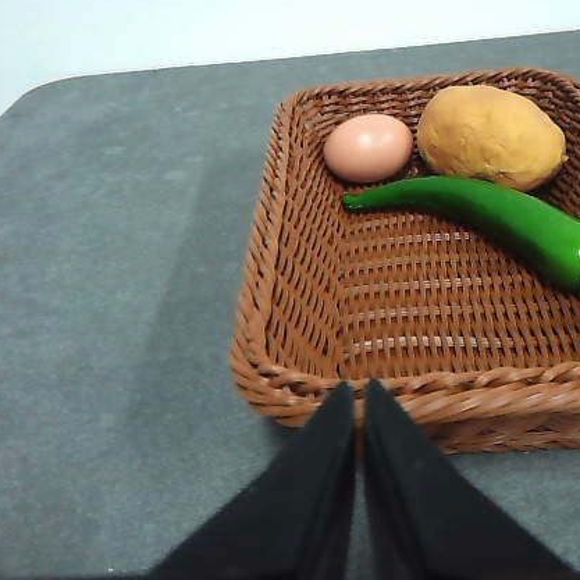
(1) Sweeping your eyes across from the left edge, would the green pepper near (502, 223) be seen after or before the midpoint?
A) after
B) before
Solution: A)
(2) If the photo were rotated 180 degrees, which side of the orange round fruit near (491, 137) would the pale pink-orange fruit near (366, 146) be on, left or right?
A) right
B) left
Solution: A)
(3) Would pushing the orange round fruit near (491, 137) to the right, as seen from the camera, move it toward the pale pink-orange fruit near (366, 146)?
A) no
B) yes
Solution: A)
